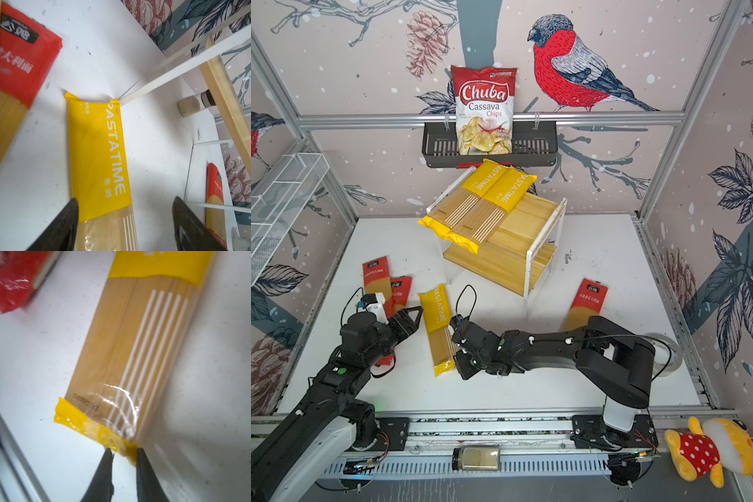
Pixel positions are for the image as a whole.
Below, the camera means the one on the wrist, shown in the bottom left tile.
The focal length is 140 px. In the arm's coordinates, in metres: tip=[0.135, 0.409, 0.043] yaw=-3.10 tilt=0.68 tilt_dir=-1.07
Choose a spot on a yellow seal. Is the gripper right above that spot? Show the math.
Yellow seal: at (120, 444)
Going straight down, the gripper lands at: (122, 455)
Error right in the image ≈ -0.001 m
Error up in the image ≈ 0.007 m
Image right, in the arm's axes = (cos(yaw), sin(yaw)) = (cos(-3.10), sin(-3.10)) = (-0.999, -0.042)
Image up, in the arm's axes = (-sin(yaw), cos(yaw)) = (0.042, -0.999)
Move = error right · image right + error up · image up = -0.001 · (-0.999, -0.042) + 0.007 · (0.042, -0.999) = (0.001, -0.007) m
New position = tip + move = (0.135, 0.409) + (0.001, -0.007) = (0.136, 0.402) m
Length of the move = √(0.001² + (-0.007)²) = 0.007 m
Lined up (within 0.02 m)? 0.007 < 0.02, so yes
